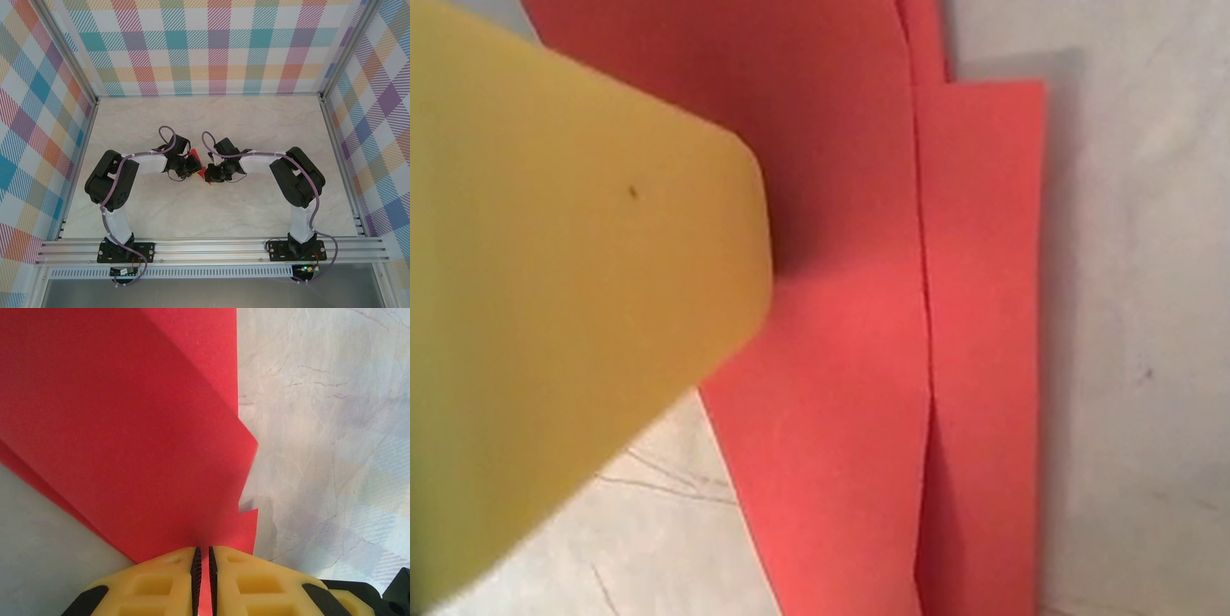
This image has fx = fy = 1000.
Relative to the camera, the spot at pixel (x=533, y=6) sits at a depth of 10.5 cm.
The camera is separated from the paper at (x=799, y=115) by 8.4 cm.
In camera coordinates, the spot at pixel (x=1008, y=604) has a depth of 7.8 cm.
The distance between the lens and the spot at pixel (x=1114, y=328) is 7.1 cm.
